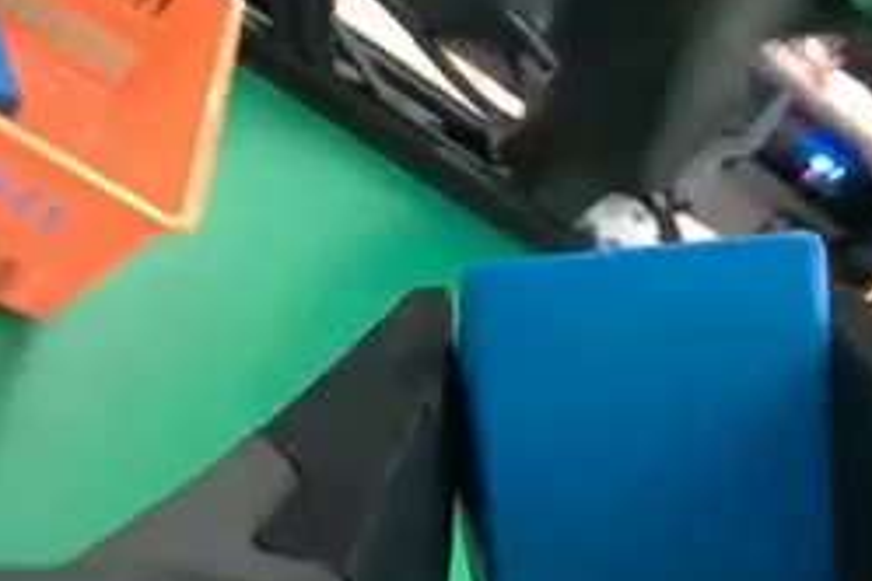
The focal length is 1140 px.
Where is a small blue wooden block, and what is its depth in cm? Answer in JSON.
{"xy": [642, 351], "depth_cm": 8.7}
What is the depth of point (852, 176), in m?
3.75
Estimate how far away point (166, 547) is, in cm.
6.0
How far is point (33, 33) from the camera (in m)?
0.36
